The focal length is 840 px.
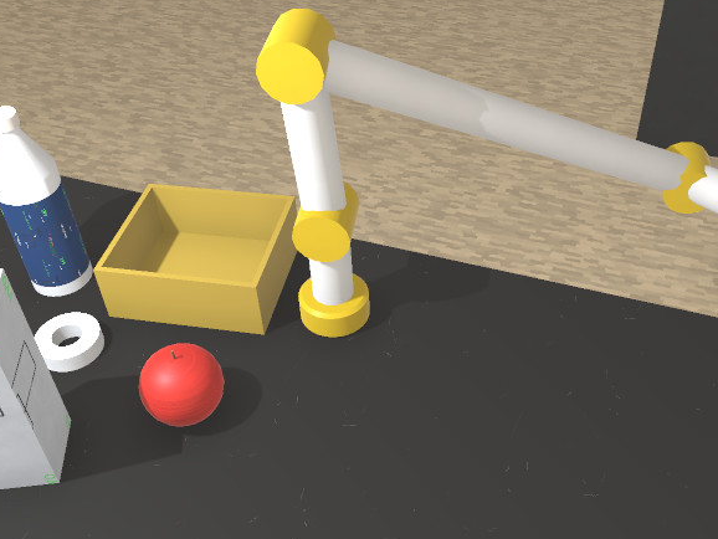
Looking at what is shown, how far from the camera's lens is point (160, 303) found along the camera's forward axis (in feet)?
2.949

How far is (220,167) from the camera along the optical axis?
260.8 centimetres

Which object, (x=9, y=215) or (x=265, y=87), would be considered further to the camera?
(x=9, y=215)

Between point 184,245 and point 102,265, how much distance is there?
13.8 cm

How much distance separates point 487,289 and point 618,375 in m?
0.173

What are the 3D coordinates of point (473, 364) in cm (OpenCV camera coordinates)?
(11.6, 9.6, 85.3)

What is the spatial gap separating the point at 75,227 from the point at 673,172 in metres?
0.662

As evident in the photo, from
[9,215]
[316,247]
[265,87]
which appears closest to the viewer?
[265,87]

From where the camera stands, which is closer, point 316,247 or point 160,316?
point 316,247

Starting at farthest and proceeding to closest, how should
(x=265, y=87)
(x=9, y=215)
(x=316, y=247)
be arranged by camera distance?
(x=9, y=215) > (x=316, y=247) > (x=265, y=87)

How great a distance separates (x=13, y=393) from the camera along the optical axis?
2.247 ft

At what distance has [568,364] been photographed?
0.847 m

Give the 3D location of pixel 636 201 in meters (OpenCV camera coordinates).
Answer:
(0.783, -0.191, 2.381)

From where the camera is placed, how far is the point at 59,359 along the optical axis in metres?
0.860

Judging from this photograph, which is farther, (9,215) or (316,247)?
(9,215)

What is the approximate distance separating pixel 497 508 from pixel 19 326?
0.437m

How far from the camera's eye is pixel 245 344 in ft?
2.917

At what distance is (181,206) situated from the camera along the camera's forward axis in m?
1.002

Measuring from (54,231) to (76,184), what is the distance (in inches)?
9.13

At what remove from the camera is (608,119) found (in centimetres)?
270.0

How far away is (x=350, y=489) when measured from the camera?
0.750m

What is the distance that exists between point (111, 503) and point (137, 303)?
0.232 metres

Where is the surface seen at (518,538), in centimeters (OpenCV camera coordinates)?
(13.4, 22.6, 70.7)
